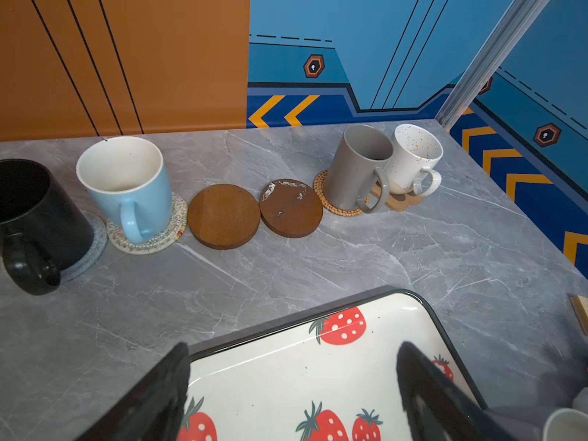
From the lens, the spot at pixel (192, 152) is about 45.3 centimeters away.
From the viewpoint of this photo, the spot at pixel (67, 298) is 29.1 centimeters away.
Seen from the camera, the spot at pixel (435, 232) lies at a depth of 46.1 centimeters.
A straight line from the spot at pixel (435, 232) to the spot at pixel (192, 152) would be 47.1 centimeters long.
The image puts the spot at pixel (53, 137) at a depth of 43.5 centimeters.
The camera is separated from the spot at pixel (30, 42) by 33.3 centimeters.
The distance between the lens and the spot at pixel (120, 326) is 28.5 centimeters.
The spot at pixel (58, 256) is at a depth of 28.4 centimeters.
